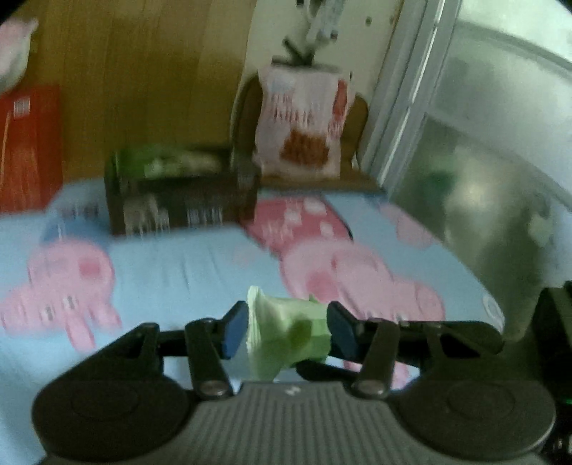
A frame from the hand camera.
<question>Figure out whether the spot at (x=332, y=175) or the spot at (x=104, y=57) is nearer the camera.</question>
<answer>the spot at (x=104, y=57)</answer>
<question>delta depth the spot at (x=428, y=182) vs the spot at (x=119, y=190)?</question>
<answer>36.2 centimeters</answer>
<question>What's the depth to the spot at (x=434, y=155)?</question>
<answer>58.0 centimeters</answer>
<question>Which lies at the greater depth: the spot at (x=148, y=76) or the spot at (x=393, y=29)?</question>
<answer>the spot at (x=393, y=29)</answer>
